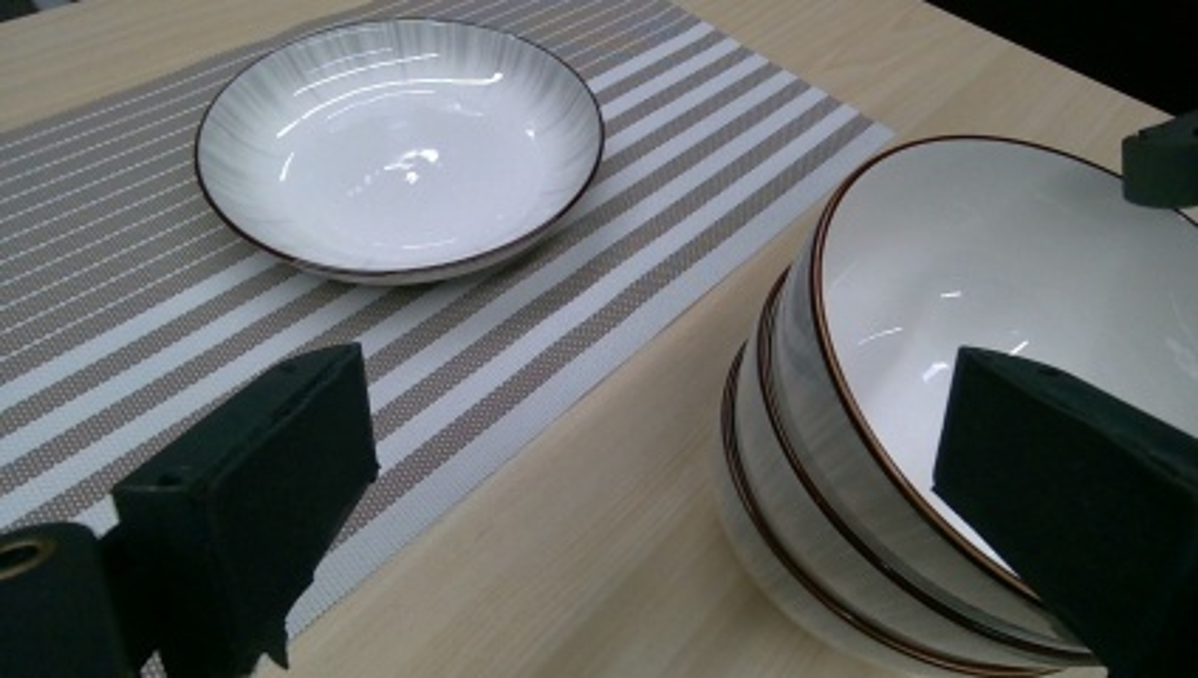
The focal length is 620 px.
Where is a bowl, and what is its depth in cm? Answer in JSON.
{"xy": [402, 139], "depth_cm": 31.4}
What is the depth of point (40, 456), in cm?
21.5
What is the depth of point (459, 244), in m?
0.278
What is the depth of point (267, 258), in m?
0.272
